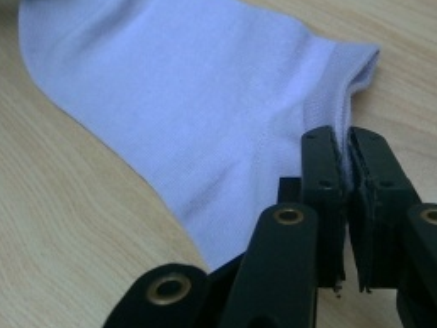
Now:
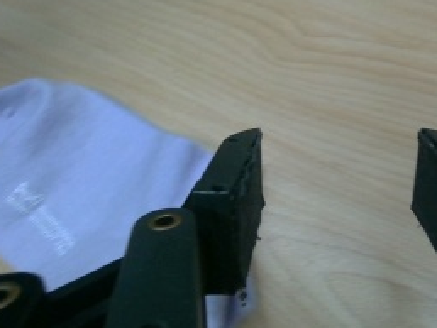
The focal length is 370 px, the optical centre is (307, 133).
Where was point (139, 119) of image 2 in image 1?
out of view
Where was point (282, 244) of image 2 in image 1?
[404, 156]
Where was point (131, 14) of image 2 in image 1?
out of view
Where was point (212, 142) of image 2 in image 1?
[313, 31]
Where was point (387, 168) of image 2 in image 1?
out of view
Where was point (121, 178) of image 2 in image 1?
[209, 64]
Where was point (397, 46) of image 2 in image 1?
out of view
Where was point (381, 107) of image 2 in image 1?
out of view
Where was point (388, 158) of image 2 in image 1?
out of view
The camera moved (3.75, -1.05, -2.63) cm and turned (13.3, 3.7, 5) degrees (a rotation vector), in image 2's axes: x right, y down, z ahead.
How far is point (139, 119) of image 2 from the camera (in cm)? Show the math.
In image 1: out of view, so can't triangulate
Estimated depth: about 19.2 cm
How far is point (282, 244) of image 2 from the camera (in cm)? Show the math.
In image 1: (404, 156)
Lens distortion: small
With the camera's turn undone = (404, 156) rotated by (-13.3, -3.7, -5) degrees = (388, 236)
Parallax in x = 388 - 282 = 106 px
Pixels from centre = 388 - 307 = 81 px
Depth = (focal length * move right - pixels from centre * move ahead) / parallax = (370 * 3.75 - 81 * (-2.63)) / 106 = (1387.5 - (-213.03)) / 106 = 1600.53 / 106 = 15.1 cm
